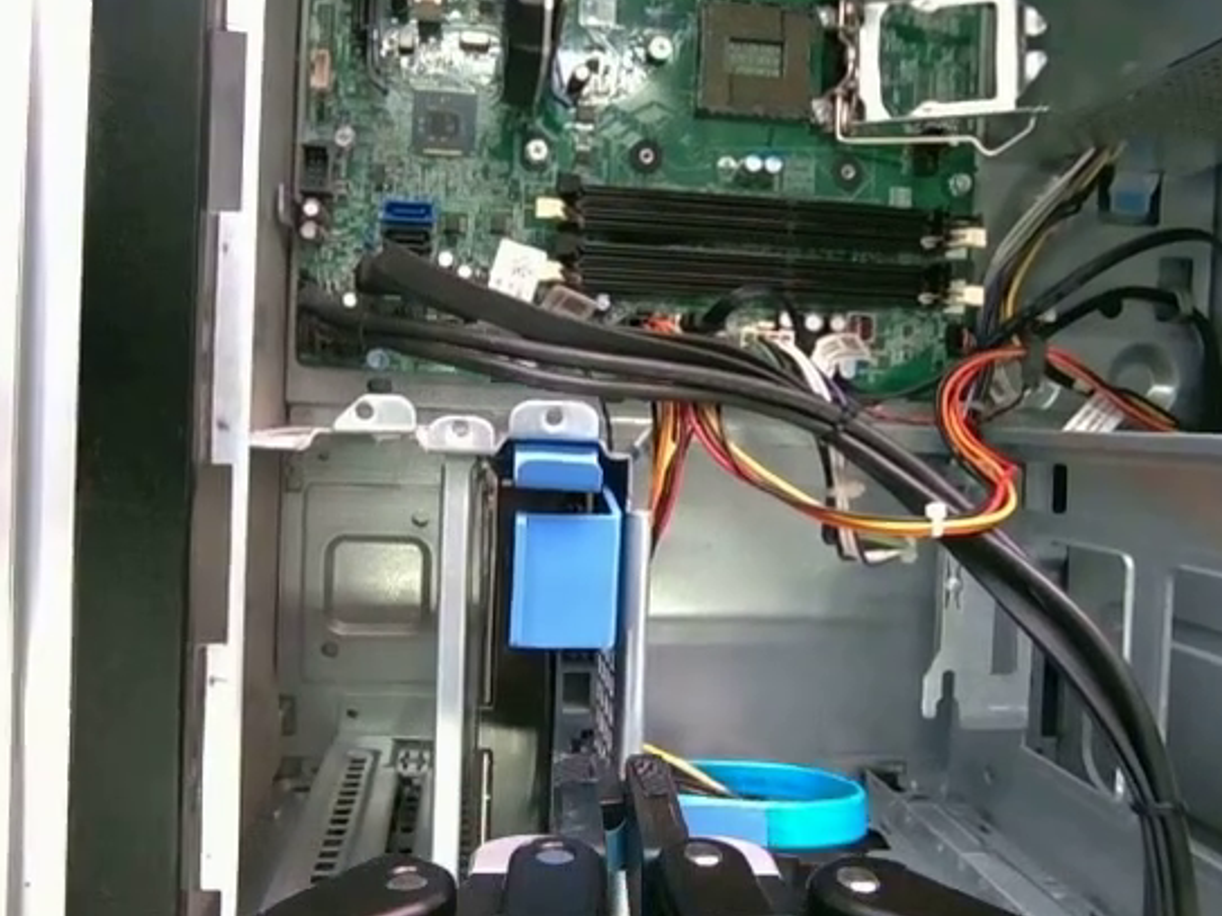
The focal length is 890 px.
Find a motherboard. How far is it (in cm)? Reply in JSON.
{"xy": [565, 82], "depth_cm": 31.1}
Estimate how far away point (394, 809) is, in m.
0.27
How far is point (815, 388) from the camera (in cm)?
27.5
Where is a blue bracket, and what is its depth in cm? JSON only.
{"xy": [565, 554], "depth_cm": 17.3}
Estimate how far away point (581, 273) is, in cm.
30.4
